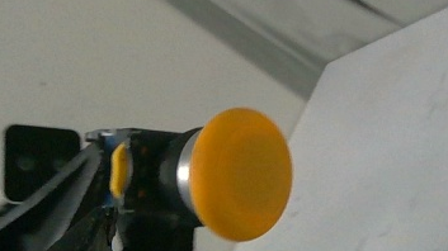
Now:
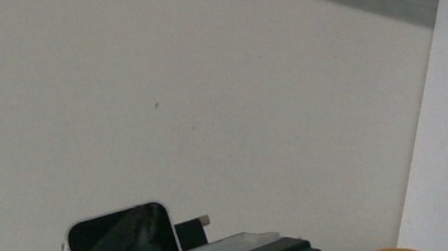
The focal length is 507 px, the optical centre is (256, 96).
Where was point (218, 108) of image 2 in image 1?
[103, 106]
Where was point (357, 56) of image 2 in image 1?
[239, 102]
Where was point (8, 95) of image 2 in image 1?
out of view
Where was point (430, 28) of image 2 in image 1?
[305, 100]
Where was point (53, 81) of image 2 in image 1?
out of view
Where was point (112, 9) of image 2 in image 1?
out of view
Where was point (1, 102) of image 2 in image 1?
out of view
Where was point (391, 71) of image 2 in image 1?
hidden
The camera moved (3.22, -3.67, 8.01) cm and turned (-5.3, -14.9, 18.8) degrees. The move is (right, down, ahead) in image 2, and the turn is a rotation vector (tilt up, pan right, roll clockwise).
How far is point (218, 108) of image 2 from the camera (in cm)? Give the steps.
In image 1: (103, 106)
Lens distortion: small
Corrected for the turn = (103, 106) rotated by (5.3, 14.9, -18.8) degrees = (240, 86)
Disparity in x = 240 - 218 = 22 px
Pixels from centre = 240 - 256 = -16 px
Depth = (focal length * move right - pixels from centre * move ahead) / disparity = (507 * 3.22 - (-16) * 8.01) / 22 = (1632.54 - (-128.16)) / 22 = 1760.7 / 22 = 80.0 cm
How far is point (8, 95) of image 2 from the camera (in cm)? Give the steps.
In image 1: out of view, so can't triangulate
Depth: about 80.4 cm
